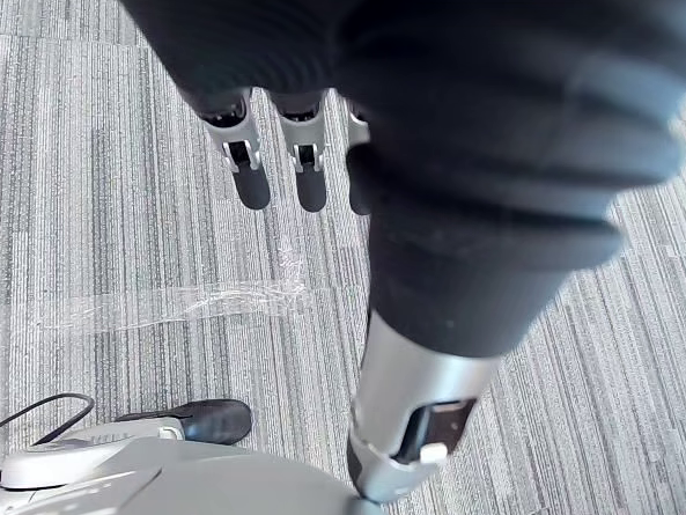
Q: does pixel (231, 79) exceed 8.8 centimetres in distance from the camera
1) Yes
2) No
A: 2
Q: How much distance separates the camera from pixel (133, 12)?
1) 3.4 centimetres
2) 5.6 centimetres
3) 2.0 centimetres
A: 2
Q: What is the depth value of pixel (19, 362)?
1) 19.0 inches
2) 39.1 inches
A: 1
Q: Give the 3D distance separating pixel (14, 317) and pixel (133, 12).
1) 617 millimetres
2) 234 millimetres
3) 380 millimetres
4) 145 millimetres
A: 1
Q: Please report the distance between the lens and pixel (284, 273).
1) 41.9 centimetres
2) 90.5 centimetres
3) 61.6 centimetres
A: 3
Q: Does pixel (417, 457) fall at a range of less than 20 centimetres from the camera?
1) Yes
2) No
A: 1
